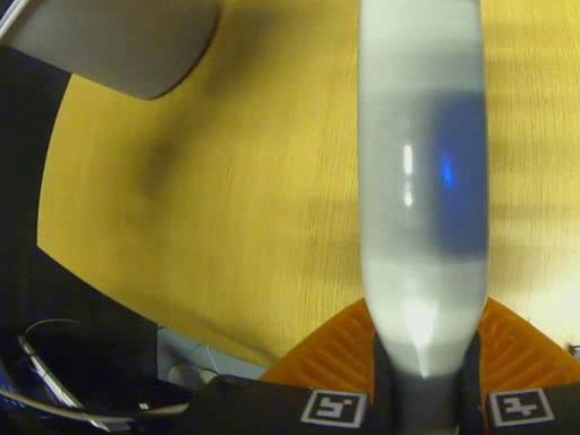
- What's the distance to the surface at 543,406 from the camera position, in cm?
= 5.8
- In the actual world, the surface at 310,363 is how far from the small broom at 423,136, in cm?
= 8.1
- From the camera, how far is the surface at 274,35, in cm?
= 34.0
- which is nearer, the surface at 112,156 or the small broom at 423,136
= small broom at 423,136
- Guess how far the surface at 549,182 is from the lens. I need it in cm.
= 21.3
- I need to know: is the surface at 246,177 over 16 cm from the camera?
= Yes.
